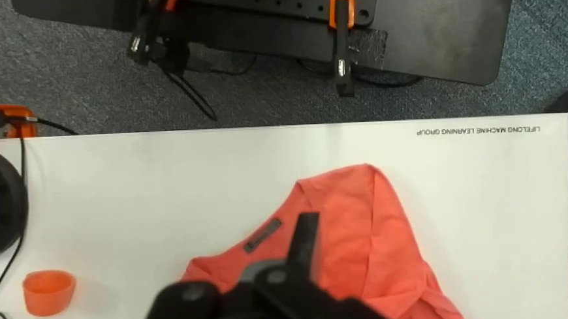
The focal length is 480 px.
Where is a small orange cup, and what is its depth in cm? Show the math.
Pixel: (47, 284)
Opposite edges: (49, 270), (49, 316)
Span in pixels = 316 - 270 = 46 px
Real span ≈ 6.3 cm
Distance from the camera = focal length * real span / span in pixels = 480 * 6.3 / 46 = 65.7 cm
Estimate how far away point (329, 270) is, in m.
0.639
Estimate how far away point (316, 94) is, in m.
1.375
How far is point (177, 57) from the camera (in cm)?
62.4
